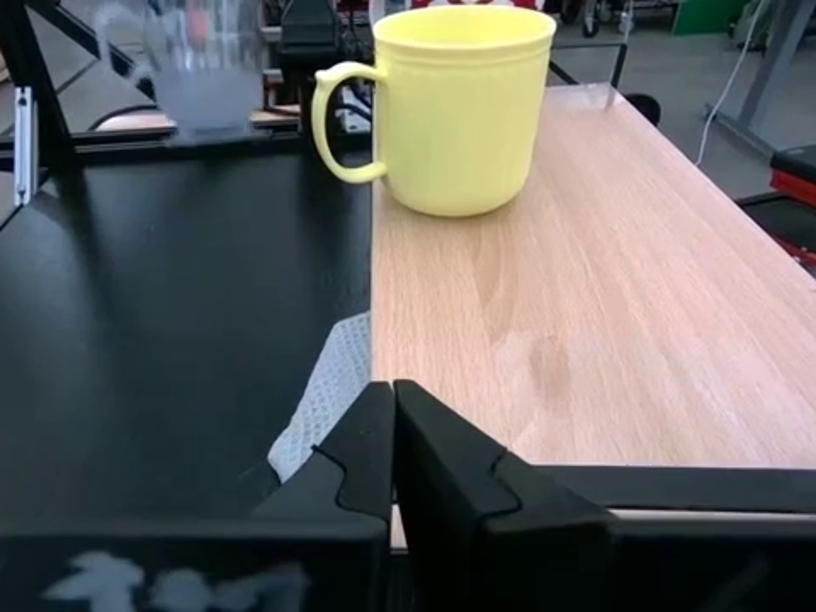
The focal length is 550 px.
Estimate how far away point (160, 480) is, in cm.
34.3
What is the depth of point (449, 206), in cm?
28.4
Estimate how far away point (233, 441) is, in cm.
36.4
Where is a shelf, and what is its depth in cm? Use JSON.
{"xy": [606, 289], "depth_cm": 24.2}
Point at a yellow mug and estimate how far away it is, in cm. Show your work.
Pixel: (461, 106)
Opposite edges: (317, 84), (538, 122)
Apparent size = sqrt((538 - 317)**2 + (122 - 84)**2) = 224 px
Actual size ~ 11.0 cm
Distance = focal length * actual size / apparent size = 550 * 11.0 / 224 = 27.0 cm
